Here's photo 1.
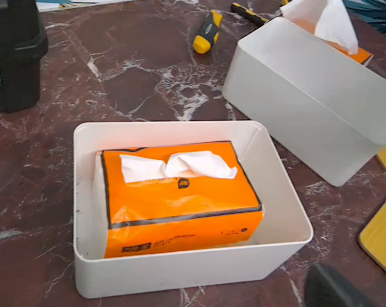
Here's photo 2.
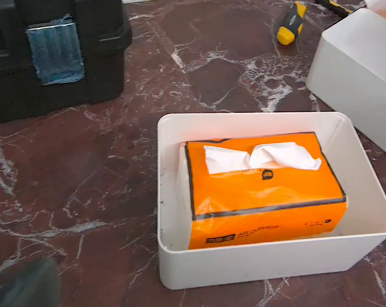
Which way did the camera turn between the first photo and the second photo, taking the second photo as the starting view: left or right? Right.
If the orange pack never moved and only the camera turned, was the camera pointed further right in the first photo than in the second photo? Yes.
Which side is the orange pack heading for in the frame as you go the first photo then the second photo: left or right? Right.
